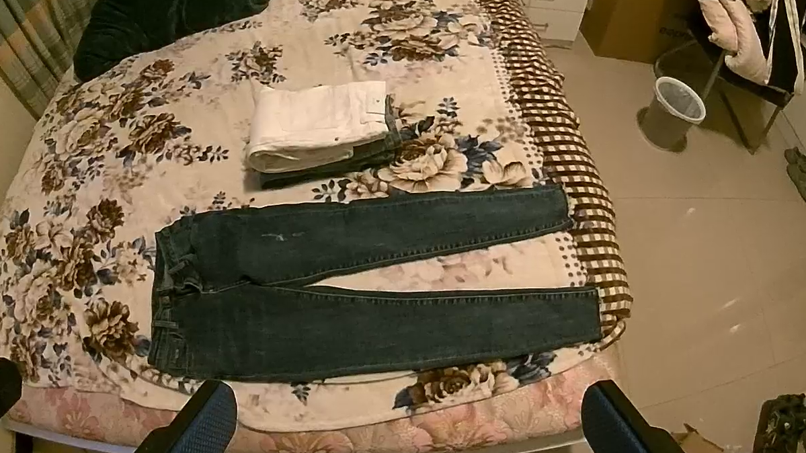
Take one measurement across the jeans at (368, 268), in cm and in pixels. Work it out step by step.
Real size ≈ 34.1 cm
Edge pixels: (363, 200), (376, 371)
Size in pixels = √((376 - 363)² + (371 - 200)²) = 171 px
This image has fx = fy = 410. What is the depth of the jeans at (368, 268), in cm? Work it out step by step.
Distance = focal length × real size / size in pixels = 410 × 34.1 / 171 = 81.8 cm
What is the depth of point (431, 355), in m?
0.750
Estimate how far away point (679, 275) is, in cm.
136.3
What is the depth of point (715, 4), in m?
1.115
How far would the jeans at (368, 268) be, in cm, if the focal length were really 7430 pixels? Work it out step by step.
Distance = focal length × real size / size in pixels = 7430 × 34.1 / 171 = 1481.7 cm
